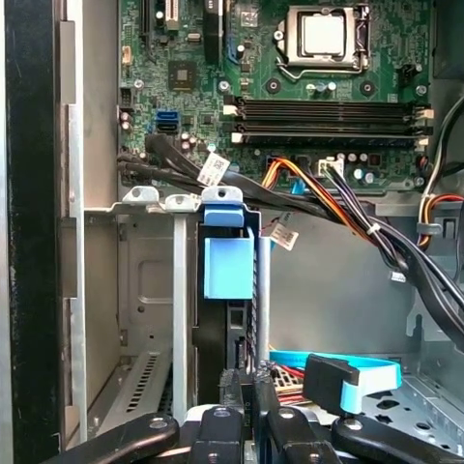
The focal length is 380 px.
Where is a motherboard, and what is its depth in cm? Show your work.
Pixel: (318, 84)
Opposite edges: (119, 97), (428, 97)
Apparent size = 428 - 119 = 309 px
Real size ~ 24.4 cm
Distance = focal length * real size / apparent size = 380 * 24.4 / 309 = 30.0 cm
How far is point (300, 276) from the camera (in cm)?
32.7
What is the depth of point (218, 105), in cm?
29.8
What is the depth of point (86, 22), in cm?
22.2
